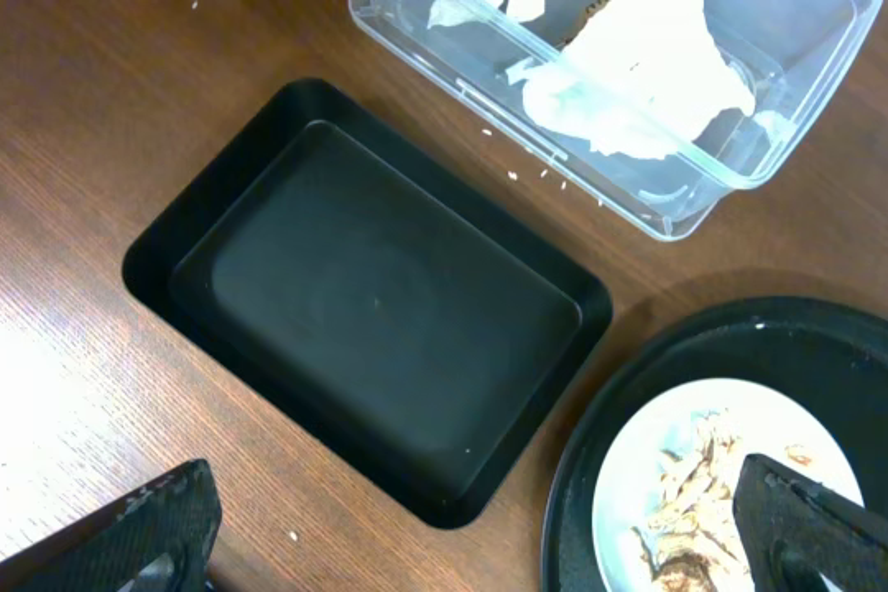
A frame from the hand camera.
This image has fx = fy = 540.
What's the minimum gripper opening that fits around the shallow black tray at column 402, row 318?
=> 19.8 cm
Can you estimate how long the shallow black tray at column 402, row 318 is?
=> 27.8 cm
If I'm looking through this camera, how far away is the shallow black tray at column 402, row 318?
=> 37.4 cm
